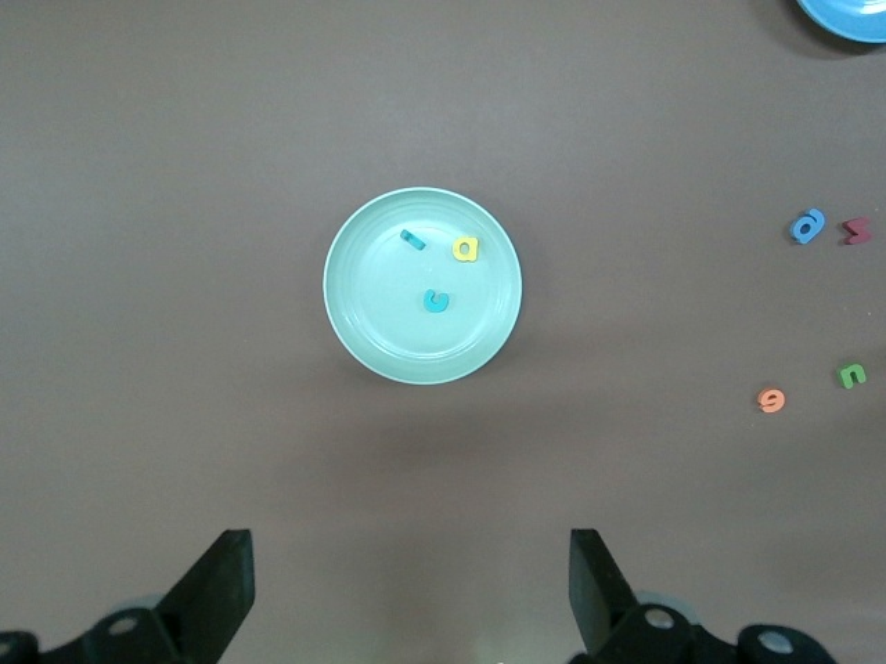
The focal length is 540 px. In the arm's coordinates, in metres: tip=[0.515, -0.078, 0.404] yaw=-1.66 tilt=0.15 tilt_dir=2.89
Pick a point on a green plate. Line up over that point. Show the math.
Green plate: at (382, 269)
Where the gripper would land: (446, 308)
Offset right in the picture: about -0.064 m
Offset up in the picture: about 0.042 m
Picture right, in the arm's axes = (cos(yaw), sin(yaw)) = (cos(-1.66), sin(-1.66)) = (-0.089, -0.996)
Picture up, in the arm's axes = (-sin(yaw), cos(yaw)) = (0.996, -0.089)
Move = offset right * picture right + offset up * picture up = -0.064 * (-0.089, -0.996) + 0.042 * (0.996, -0.089) = (0.048, 0.060) m
Target = tip + move = (0.515, -0.078) + (0.048, 0.060) = (0.563, -0.018) m
Length of the move = sqrt(0.048^2 + 0.060^2) = 0.077 m
Lined up already (within 0.02 m)? 0.077 >= 0.02, so no
